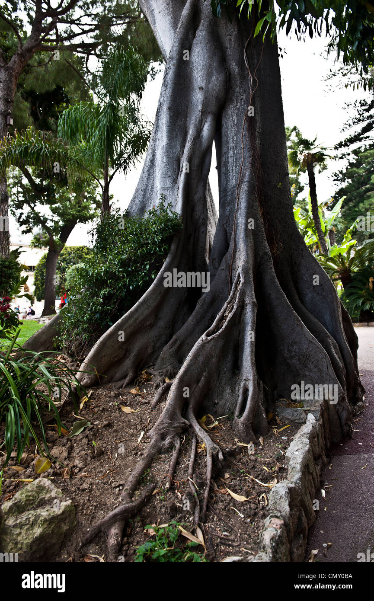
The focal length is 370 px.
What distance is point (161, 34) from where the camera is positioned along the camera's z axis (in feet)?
20.7

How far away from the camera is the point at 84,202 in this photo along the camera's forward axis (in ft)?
71.3

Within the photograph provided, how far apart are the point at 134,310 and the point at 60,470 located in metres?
1.98

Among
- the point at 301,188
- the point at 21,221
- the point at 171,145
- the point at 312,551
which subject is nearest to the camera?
the point at 312,551

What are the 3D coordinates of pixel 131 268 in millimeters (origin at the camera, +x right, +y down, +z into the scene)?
(-700, -399, 4688)

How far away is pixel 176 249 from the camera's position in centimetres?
483

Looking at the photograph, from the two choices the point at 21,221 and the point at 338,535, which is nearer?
the point at 338,535

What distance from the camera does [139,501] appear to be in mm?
2529

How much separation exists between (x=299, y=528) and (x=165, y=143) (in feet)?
16.1

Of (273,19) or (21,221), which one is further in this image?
(21,221)

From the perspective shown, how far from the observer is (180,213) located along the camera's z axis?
493 cm

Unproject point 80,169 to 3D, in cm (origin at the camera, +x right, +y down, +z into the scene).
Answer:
(-289, -355, 1011)

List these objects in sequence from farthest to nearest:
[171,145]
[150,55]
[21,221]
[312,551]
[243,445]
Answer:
[21,221] > [150,55] > [171,145] > [243,445] > [312,551]

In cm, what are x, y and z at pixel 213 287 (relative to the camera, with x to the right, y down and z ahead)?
(33, -16, 467)

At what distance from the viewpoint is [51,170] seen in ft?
33.9

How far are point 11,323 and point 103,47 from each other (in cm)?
1061

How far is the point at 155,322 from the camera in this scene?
15.0ft

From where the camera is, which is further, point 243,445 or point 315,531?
point 243,445

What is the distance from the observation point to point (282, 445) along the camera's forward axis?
331cm

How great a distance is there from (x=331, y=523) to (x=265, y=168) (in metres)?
4.34

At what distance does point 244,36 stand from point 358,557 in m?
6.41

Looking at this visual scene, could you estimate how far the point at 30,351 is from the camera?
3.30m

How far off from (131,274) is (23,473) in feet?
8.56
